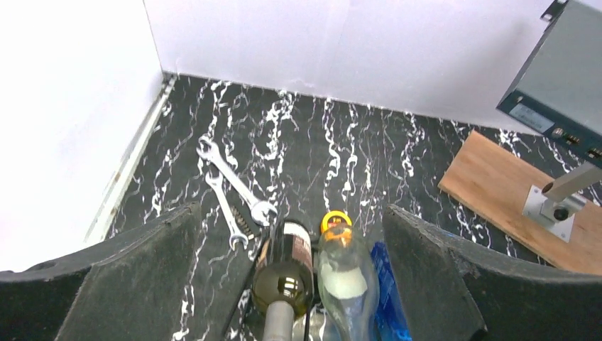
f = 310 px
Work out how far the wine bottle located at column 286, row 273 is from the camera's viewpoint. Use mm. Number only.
354

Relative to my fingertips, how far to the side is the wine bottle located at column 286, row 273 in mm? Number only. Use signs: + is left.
8

